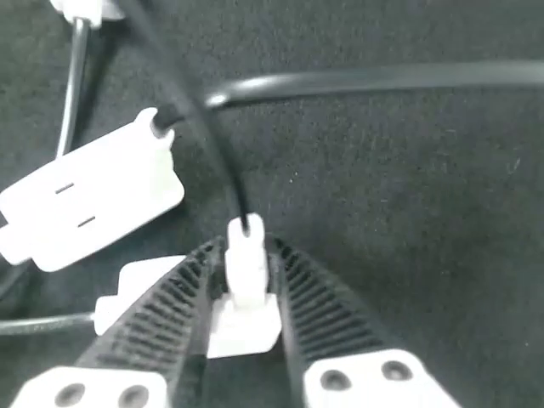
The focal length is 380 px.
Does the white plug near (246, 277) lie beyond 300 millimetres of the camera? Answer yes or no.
no
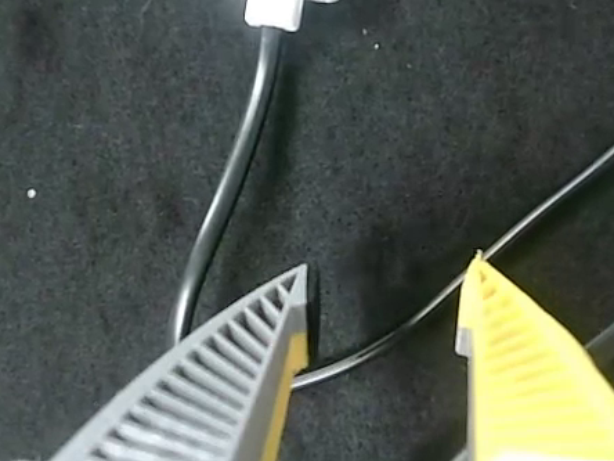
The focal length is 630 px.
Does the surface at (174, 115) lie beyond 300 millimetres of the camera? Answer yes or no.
no
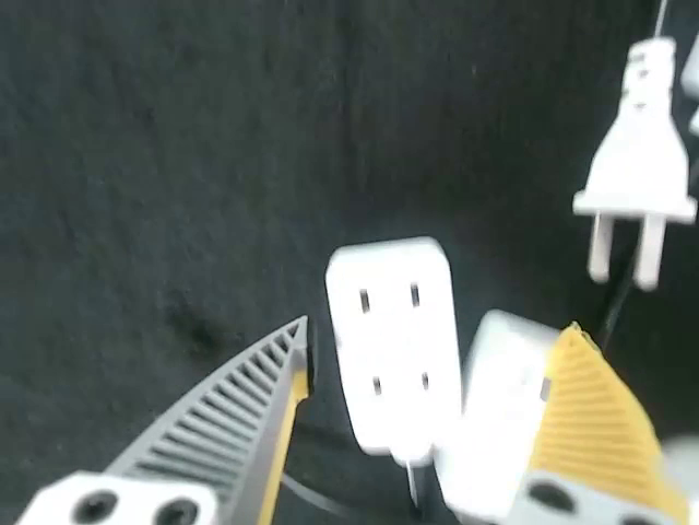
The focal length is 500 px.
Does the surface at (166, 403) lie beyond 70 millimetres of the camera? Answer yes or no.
yes
